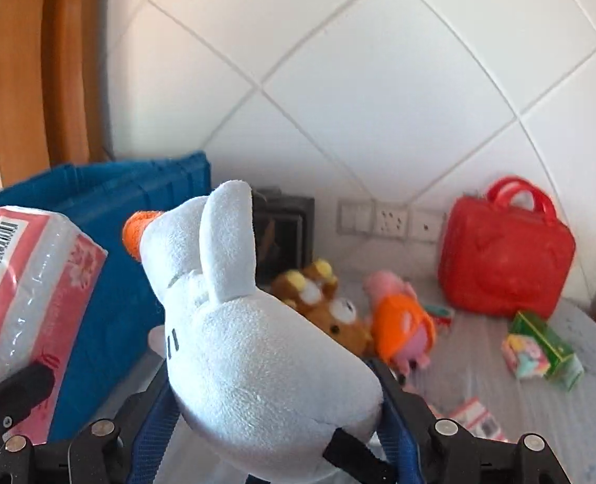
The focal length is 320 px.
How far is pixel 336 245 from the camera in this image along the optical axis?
0.776 meters

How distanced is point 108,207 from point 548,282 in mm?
777

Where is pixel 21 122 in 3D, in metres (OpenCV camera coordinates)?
(-0.745, -0.362, 0.602)

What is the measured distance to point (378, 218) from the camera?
28.69 inches

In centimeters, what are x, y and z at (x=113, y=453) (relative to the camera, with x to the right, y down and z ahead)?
(-4.5, 5.1, 5.7)

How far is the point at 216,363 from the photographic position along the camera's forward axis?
83 mm

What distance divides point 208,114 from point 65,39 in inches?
18.32

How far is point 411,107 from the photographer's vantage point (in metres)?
0.626

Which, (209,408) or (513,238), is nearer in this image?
(209,408)

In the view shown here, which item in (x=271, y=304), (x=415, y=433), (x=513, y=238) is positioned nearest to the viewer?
(x=415, y=433)

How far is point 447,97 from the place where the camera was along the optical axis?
1.968 feet

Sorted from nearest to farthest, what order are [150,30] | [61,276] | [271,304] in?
[271,304], [61,276], [150,30]

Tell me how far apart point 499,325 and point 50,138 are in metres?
1.166

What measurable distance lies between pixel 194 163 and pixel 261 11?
1.302 ft

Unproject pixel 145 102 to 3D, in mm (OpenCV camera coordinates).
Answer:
(-375, -363, 702)

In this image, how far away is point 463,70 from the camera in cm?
56.7

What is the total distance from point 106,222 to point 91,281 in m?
0.205

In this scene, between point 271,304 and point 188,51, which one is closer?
point 271,304

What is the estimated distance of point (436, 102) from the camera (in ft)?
2.001

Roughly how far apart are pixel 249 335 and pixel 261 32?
717 millimetres

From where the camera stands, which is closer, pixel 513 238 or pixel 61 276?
pixel 61 276

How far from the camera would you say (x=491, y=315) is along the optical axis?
617mm

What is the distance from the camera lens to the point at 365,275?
2.533ft
